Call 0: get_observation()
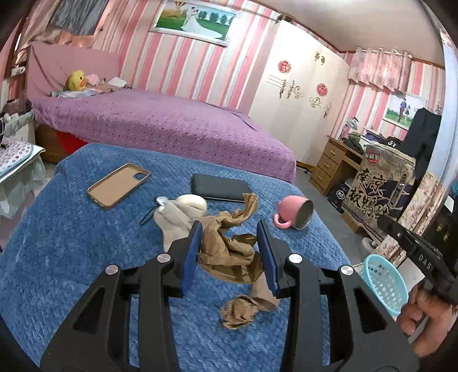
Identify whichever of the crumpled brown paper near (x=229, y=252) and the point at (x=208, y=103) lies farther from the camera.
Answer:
The point at (x=208, y=103)
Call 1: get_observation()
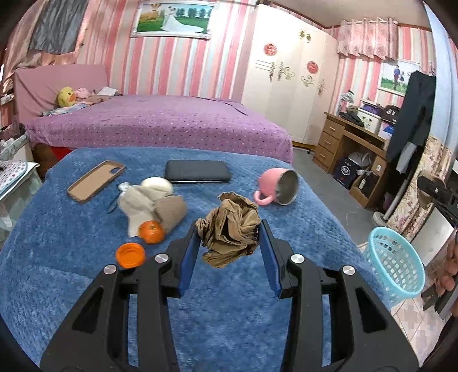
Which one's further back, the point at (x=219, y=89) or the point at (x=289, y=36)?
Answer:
The point at (x=219, y=89)
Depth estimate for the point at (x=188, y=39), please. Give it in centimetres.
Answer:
205 cm
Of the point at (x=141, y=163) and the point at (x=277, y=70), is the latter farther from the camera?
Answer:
Yes
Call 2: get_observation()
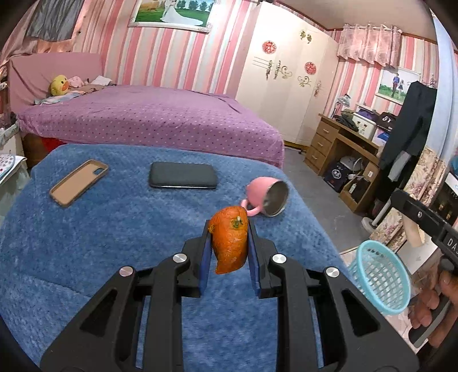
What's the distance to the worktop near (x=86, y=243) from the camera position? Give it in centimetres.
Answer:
19 cm
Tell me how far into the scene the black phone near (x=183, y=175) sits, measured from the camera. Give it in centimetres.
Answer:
38 cm
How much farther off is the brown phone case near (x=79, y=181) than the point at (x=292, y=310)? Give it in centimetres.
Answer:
23 cm
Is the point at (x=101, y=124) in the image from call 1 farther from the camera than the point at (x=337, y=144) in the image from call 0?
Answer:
No
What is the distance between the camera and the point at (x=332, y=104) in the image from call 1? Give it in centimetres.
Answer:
246 cm
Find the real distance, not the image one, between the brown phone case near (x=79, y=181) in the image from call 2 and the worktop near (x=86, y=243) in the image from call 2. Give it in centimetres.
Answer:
16 cm
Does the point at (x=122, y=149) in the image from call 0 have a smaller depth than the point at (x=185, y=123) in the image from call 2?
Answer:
Yes
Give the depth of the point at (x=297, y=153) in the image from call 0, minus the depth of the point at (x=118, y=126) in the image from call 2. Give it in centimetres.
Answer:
194 cm
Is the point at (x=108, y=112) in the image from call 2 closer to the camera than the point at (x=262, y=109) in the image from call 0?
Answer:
Yes
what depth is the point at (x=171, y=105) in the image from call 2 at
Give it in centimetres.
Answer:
108 cm
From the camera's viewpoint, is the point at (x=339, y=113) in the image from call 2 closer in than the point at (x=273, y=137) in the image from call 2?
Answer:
No
